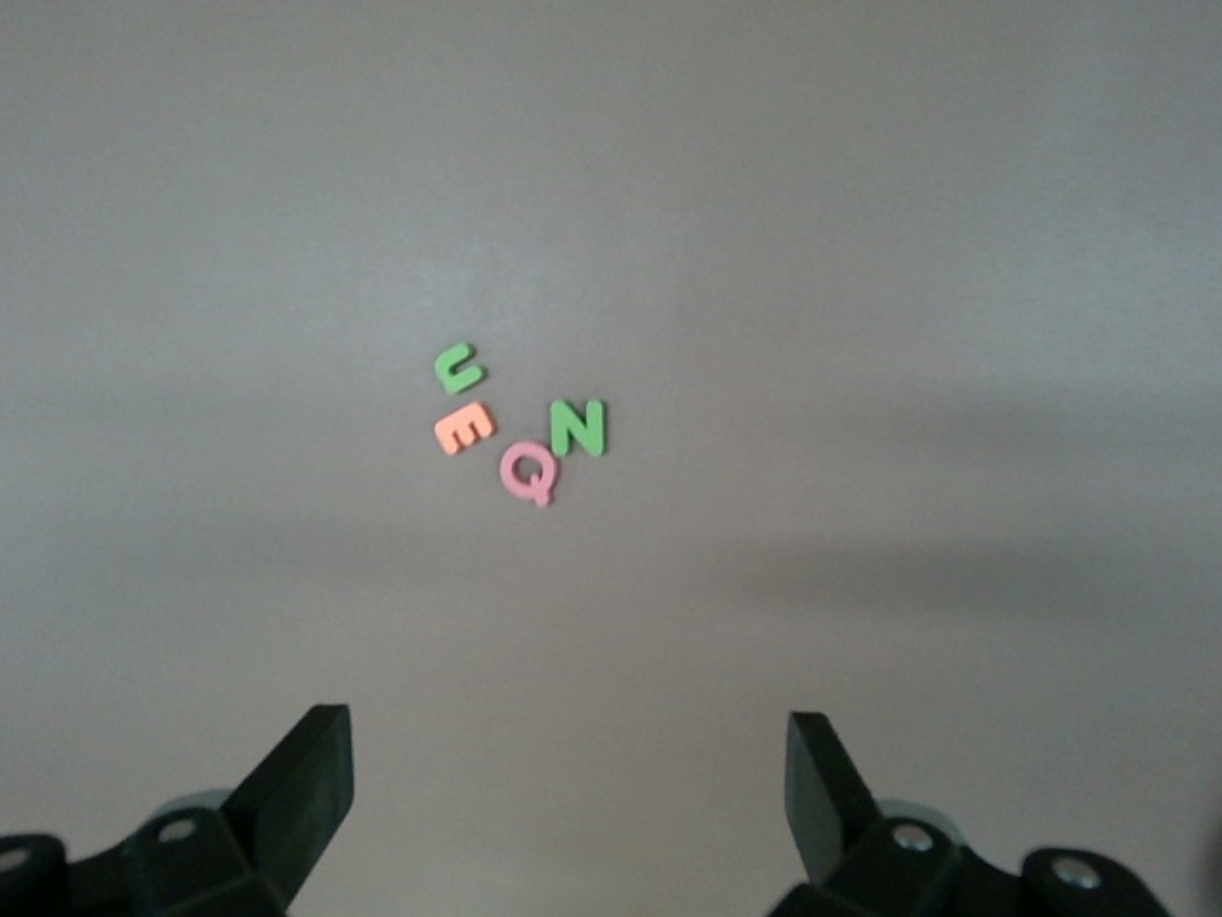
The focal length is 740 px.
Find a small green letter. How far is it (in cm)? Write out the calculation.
Pixel: (569, 428)
Edges: (550, 427), (604, 427)
Apparent size = 604 - 550 = 54 px
Physical size: about 3.1 cm
Depth = focal length * physical size / apparent size = 740 * 3.1 / 54 = 42.5 cm
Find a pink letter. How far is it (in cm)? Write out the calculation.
Pixel: (537, 488)
Edges: (518, 498), (540, 443)
Apparent size = sqrt((540 - 518)^2 + (498 - 443)^2) = 59 px
Physical size: about 3.5 cm
Depth = focal length * physical size / apparent size = 740 * 3.5 / 59 = 43.9 cm
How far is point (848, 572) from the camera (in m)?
0.421
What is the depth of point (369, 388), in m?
0.440
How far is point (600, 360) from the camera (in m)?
0.421
